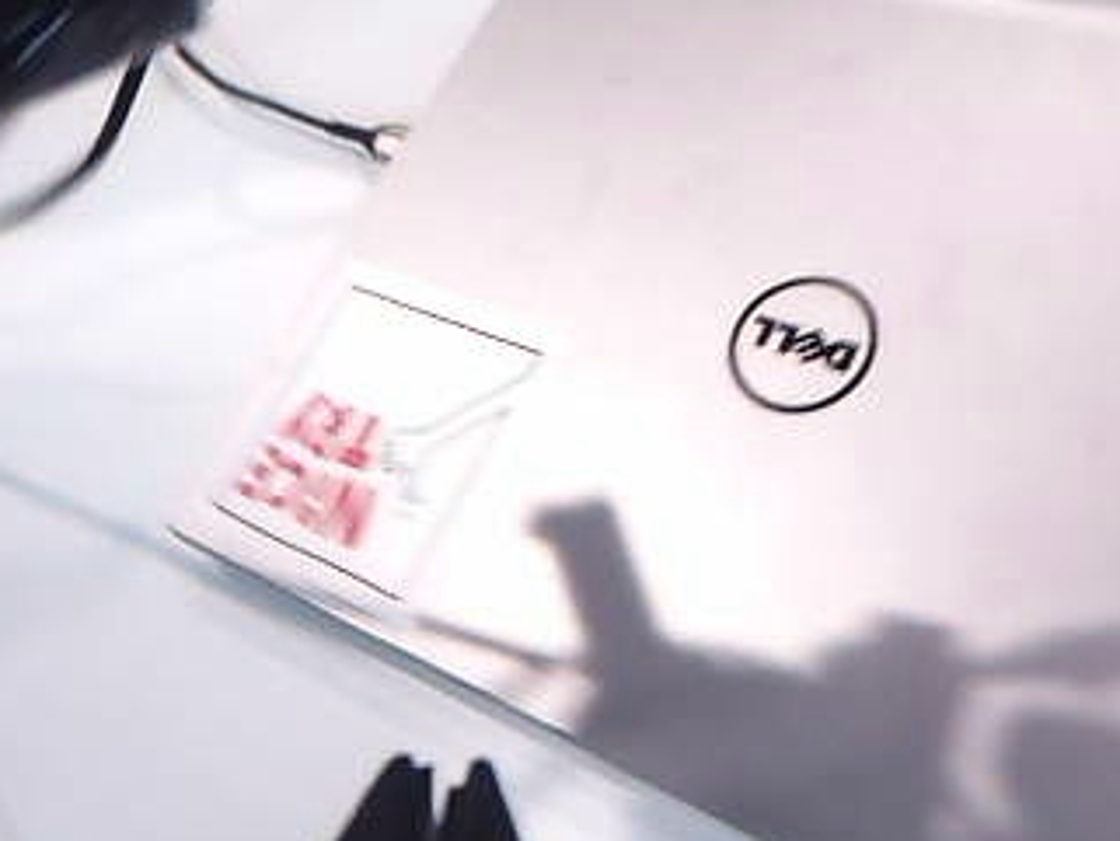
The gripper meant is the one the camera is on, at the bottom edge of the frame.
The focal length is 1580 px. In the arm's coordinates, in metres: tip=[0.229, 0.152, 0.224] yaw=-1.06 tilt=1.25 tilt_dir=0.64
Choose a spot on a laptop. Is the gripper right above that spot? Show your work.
Laptop: pixel (828, 389)
Where the gripper would land: below the picture
Offset right in the picture ≈ -0.028 m
Offset up in the picture ≈ 0.187 m
Picture right, in the arm's axes = (cos(yaw), sin(yaw)) = (cos(-1.06), sin(-1.06)) = (0.489, -0.872)
Picture up, in the arm's axes = (-sin(yaw), cos(yaw)) = (0.872, 0.489)
Move = offset right × picture right + offset up × picture up = -0.028 × (0.489, -0.872) + 0.187 × (0.872, 0.489) = (0.149, 0.116) m
New position = tip + move = (0.229, 0.152) + (0.149, 0.116) = (0.378, 0.268) m
Length of the move = √(0.149² + 0.116²) = 0.189 m
Lined up (within 0.02 m)? 0.189 ≥ 0.02, so no
